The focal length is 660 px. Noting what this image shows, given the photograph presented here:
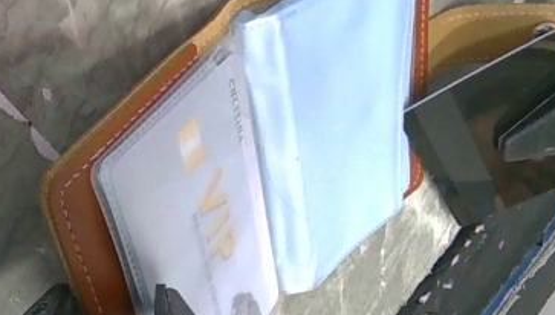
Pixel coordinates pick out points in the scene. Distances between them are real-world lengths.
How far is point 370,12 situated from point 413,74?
0.038 m

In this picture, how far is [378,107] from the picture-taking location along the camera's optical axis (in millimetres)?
222

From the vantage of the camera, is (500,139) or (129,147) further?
(500,139)

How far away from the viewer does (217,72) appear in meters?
0.158

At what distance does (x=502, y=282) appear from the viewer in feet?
1.196

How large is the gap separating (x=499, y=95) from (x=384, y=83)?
4.6 centimetres

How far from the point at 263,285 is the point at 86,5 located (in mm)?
98

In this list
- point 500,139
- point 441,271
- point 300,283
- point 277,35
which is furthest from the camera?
point 441,271

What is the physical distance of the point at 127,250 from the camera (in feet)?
0.440

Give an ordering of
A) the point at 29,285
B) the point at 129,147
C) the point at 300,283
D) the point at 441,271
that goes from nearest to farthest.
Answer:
the point at 129,147 → the point at 29,285 → the point at 300,283 → the point at 441,271

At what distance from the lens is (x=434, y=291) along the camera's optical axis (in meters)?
0.315

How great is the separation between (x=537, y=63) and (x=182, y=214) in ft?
0.465

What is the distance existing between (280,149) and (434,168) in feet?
0.294

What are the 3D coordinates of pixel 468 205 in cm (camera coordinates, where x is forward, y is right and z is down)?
(27.6, 7.3, 2.0)

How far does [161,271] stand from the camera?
0.484 feet

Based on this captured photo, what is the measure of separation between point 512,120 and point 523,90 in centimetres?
1.1

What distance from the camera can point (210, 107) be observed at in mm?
157

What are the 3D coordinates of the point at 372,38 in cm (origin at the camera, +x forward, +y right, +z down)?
(20.7, 2.6, -3.4)

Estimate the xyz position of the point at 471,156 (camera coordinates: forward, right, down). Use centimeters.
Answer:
(25.8, 6.8, 0.1)

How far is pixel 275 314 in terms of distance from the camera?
23.5 cm

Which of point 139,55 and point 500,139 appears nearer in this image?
point 139,55

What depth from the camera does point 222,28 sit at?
0.170m

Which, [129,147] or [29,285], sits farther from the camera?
[29,285]
